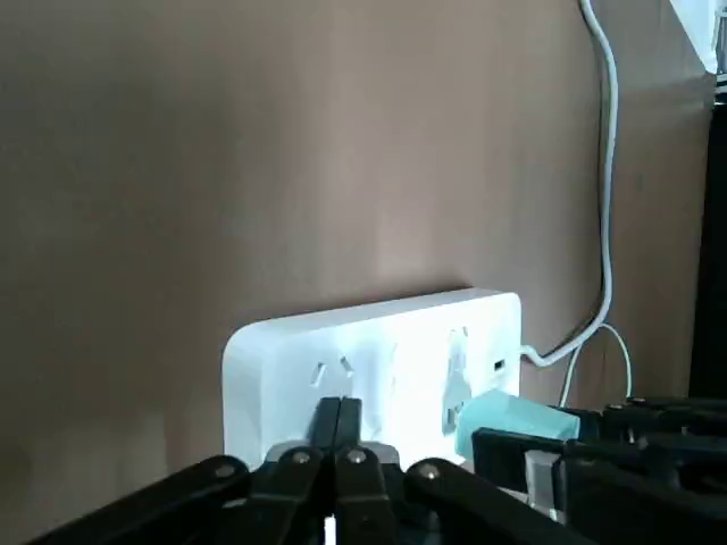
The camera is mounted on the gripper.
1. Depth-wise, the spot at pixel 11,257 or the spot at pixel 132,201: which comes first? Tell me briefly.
That would be the spot at pixel 11,257.
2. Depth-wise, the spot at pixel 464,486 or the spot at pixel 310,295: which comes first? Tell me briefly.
That would be the spot at pixel 464,486.
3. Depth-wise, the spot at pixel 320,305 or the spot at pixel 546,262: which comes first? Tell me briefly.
That would be the spot at pixel 320,305.
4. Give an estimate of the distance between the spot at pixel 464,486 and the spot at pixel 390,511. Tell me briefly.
It's about 2.3 cm.
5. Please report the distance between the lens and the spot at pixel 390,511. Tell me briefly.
About 8.1 cm.
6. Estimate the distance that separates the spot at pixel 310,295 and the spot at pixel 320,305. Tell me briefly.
Around 0.8 cm.
